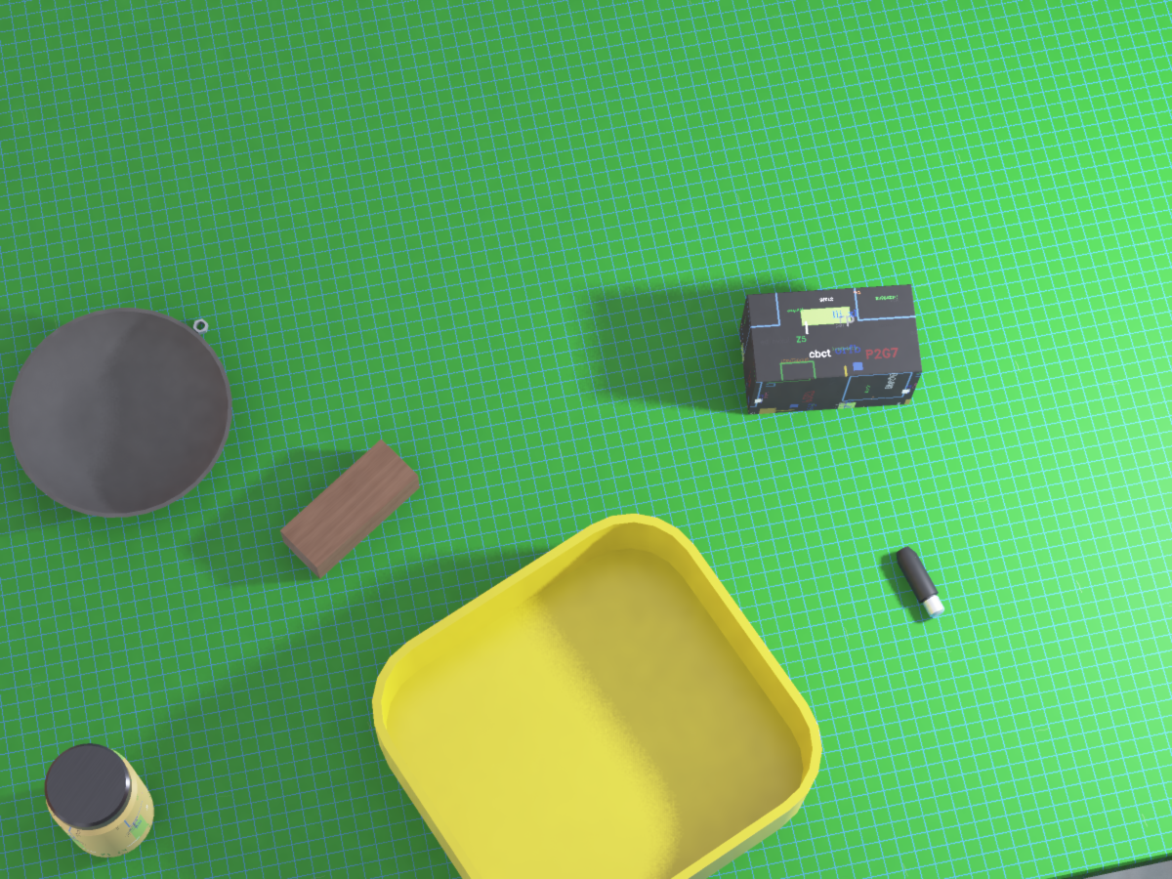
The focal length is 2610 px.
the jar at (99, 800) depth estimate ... 1.69 m
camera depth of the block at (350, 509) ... 1.84 m
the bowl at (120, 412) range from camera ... 1.89 m
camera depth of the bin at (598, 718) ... 1.82 m
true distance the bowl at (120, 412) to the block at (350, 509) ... 0.19 m
